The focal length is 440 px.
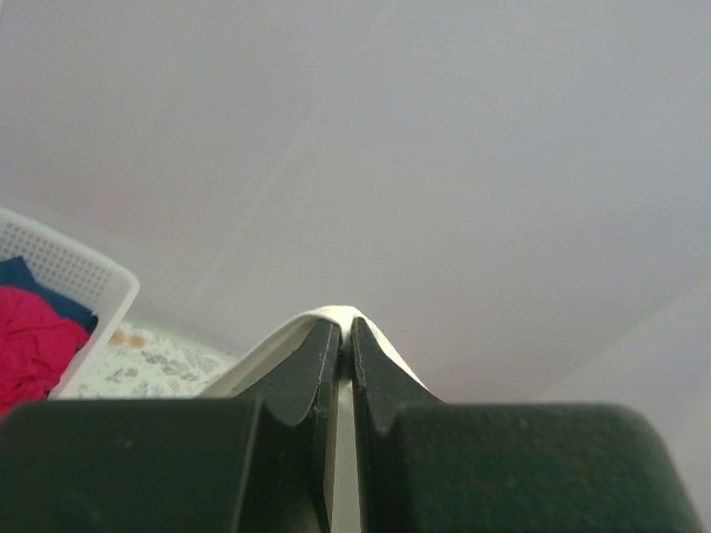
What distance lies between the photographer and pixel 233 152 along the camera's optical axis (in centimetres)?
65.3

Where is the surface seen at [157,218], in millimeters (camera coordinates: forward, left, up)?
(704, 308, 85)

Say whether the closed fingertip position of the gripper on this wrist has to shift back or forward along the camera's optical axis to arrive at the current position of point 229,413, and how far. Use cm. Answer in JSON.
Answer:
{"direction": "back", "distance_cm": 11.1}

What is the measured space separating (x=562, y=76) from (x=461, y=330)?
0.507 metres

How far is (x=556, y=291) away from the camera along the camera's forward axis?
0.879m

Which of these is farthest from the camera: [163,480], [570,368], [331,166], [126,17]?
[570,368]

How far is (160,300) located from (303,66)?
1.590ft

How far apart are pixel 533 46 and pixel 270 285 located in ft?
1.855

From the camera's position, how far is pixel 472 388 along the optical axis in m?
1.036

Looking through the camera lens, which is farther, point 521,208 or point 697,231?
point 697,231

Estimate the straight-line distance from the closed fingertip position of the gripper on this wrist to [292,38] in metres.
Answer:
0.537

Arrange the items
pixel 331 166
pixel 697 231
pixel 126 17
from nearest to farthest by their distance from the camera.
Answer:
1. pixel 126 17
2. pixel 331 166
3. pixel 697 231

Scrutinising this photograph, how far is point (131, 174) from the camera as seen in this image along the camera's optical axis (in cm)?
65.7

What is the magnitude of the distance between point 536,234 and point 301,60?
1.657 ft

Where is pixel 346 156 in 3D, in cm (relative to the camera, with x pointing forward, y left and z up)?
(67.3, 0.1, 17.7)

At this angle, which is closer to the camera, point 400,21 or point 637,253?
point 400,21

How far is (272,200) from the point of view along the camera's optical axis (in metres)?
0.704

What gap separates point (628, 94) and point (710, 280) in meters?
0.482

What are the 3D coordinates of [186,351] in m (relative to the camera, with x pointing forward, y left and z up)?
(0.810, 0.300, -0.151)

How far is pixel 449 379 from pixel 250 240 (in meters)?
0.569

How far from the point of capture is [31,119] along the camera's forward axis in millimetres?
597

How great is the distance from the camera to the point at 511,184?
0.727 m

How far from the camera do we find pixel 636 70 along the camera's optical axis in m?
0.636

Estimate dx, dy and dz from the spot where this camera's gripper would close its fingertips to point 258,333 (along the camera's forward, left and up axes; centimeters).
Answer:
(71.8, 17.5, -10.8)

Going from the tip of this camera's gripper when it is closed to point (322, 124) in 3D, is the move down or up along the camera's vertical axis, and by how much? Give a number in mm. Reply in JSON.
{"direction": "up", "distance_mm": 233}

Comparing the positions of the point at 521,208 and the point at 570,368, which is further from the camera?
the point at 570,368

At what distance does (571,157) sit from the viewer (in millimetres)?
708
